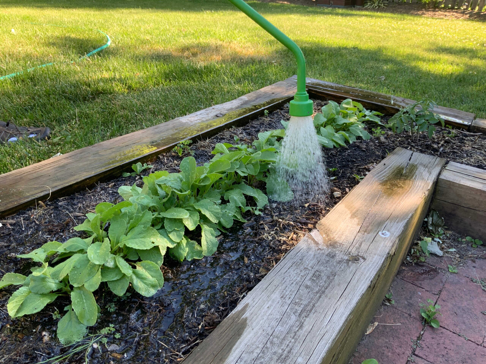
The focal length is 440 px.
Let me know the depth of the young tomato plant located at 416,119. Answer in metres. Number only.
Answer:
1.89
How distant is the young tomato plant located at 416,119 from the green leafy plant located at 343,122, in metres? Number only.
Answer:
0.31
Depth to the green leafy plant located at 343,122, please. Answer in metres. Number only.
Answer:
2.00
